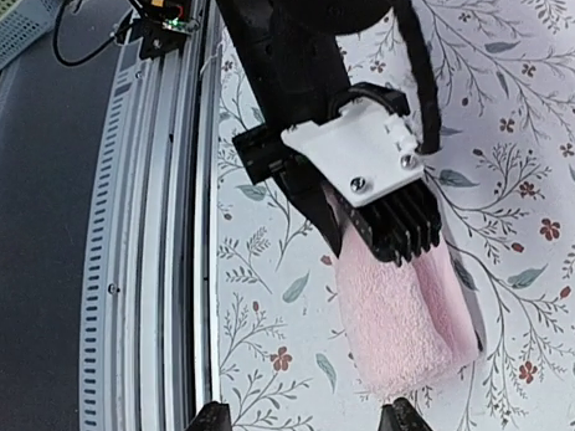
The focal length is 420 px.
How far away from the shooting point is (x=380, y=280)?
0.265m

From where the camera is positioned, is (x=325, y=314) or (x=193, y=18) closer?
(x=325, y=314)

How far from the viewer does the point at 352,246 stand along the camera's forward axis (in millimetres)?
272

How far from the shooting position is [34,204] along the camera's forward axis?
515 millimetres

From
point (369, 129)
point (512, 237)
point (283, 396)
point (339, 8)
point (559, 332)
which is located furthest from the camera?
point (283, 396)

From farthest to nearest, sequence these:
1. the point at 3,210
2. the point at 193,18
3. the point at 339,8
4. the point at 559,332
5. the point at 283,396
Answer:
the point at 3,210 > the point at 193,18 > the point at 283,396 > the point at 559,332 > the point at 339,8

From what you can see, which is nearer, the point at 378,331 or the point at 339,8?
the point at 339,8

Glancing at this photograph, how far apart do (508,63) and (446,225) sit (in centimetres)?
16.2

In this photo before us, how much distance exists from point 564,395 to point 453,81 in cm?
27.0

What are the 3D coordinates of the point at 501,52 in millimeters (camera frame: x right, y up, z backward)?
(193, 146, -329)

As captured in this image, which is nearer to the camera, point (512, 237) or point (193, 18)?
point (512, 237)

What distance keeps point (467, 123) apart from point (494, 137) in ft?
0.086

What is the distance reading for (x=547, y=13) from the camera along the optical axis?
0.322 meters

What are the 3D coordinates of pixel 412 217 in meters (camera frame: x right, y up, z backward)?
(0.053, -0.001, -0.173)

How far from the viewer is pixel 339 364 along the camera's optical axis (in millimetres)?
301

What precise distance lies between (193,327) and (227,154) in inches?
6.57

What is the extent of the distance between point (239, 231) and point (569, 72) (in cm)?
32.8

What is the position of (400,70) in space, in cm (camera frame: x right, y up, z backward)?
(10.3, 13.3, -36.3)

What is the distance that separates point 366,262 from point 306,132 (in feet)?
0.328

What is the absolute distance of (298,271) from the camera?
33.9cm

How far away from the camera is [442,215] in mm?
307

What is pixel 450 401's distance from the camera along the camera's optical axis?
0.858 feet

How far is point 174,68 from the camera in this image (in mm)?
487
